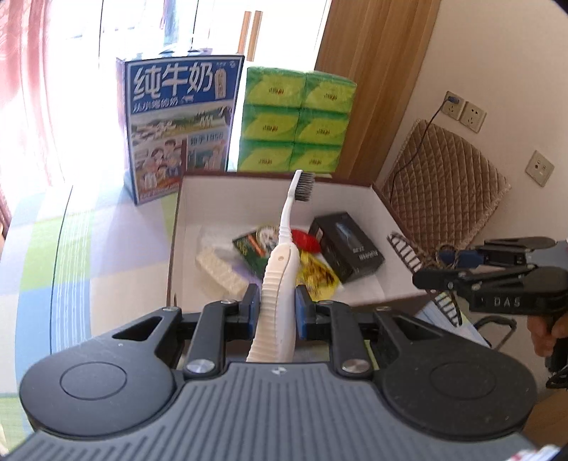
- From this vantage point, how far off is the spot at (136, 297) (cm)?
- 33.9 centimeters
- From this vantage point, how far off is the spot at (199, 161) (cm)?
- 52.1 centimeters
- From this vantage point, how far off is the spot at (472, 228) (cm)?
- 70.6 centimeters
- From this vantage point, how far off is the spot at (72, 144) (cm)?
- 102.7 centimeters
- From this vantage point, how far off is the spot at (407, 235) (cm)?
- 38.8 centimeters
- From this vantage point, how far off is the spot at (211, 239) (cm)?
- 44.2 centimeters
